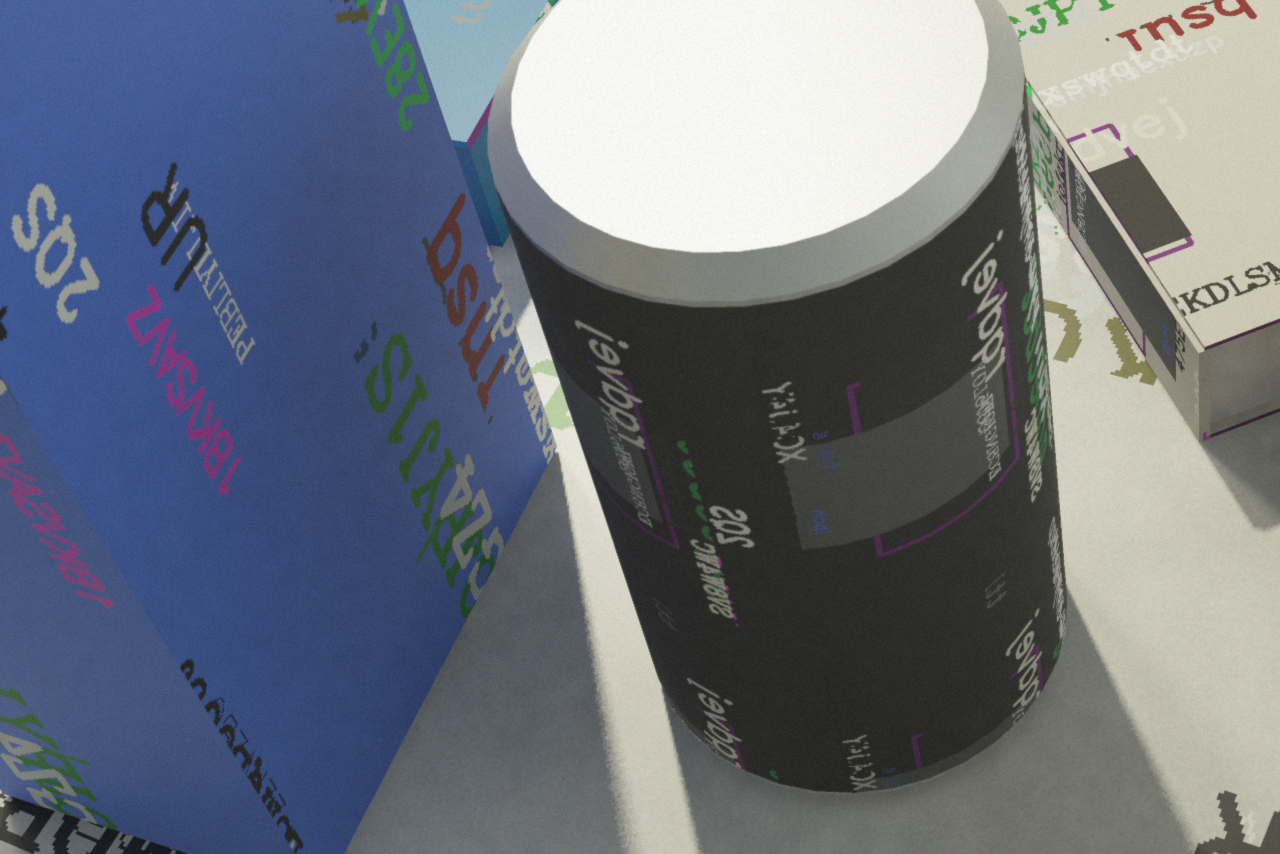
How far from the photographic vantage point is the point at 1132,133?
405 millimetres

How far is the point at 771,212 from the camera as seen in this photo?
0.899 ft

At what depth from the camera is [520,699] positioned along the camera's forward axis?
1.268 ft

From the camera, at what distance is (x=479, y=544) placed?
39.6 centimetres

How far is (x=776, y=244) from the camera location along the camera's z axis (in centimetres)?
27.1

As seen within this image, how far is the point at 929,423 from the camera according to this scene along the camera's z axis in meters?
0.297

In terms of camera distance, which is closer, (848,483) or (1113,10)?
(848,483)

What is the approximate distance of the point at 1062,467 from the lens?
39.5 cm

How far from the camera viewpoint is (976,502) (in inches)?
12.41

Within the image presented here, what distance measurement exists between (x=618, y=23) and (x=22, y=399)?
86 millimetres

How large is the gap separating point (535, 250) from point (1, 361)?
63 millimetres

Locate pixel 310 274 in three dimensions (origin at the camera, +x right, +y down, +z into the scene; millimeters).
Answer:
(-45, -21, 329)

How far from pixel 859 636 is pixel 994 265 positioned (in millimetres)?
63

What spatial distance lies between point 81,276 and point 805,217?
85 mm

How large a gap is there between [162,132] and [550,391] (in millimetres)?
145

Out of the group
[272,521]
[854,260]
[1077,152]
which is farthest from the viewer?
[1077,152]

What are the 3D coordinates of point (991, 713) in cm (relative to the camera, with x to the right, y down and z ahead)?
(5.2, 4.2, 35.4)

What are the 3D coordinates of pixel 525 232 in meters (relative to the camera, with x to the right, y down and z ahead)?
(-0.014, -0.023, 0.285)

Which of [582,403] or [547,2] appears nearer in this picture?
[582,403]

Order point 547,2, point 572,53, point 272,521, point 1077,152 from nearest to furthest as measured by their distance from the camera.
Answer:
1. point 572,53
2. point 272,521
3. point 1077,152
4. point 547,2

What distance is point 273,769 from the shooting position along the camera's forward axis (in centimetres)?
34.8

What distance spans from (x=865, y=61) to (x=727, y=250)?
0.033 metres
